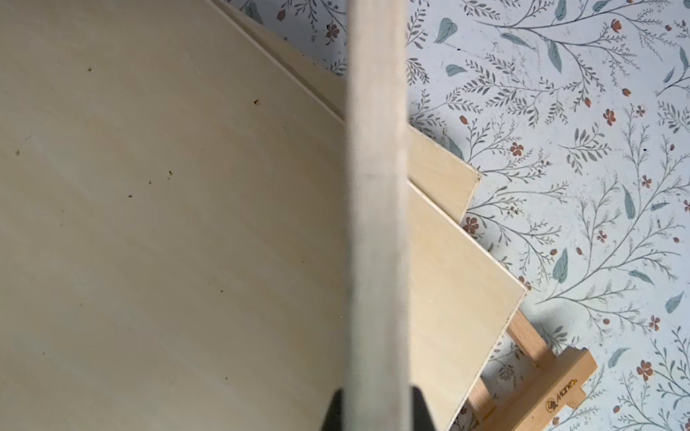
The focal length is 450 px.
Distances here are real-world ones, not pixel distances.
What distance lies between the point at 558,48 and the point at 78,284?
0.47 metres

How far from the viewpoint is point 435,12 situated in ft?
1.41

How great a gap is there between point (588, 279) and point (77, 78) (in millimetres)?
466

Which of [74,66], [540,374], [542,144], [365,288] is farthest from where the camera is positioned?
[542,144]

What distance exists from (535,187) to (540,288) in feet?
0.30

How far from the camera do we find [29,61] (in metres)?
0.25

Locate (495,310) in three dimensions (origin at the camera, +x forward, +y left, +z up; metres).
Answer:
(0.359, -0.119, -0.067)

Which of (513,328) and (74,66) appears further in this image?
(513,328)

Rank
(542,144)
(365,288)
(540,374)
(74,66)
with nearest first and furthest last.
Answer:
(365,288)
(74,66)
(540,374)
(542,144)

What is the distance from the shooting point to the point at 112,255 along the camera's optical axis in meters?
0.26

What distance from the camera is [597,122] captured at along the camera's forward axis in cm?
47.0

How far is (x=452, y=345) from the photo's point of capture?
0.35 meters

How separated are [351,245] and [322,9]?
380mm

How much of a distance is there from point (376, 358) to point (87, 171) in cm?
25.4

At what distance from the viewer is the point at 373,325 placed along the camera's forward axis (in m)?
0.07

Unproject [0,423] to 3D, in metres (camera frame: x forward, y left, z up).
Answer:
(0.263, 0.178, -0.099)

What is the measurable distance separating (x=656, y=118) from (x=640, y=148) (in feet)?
0.14

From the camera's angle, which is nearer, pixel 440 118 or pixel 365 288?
pixel 365 288

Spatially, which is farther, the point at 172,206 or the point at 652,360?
the point at 652,360

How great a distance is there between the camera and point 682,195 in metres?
0.49

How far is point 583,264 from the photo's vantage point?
458 mm

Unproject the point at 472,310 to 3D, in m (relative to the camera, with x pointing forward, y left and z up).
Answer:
(0.354, -0.099, -0.067)

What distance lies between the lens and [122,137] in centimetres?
26.9
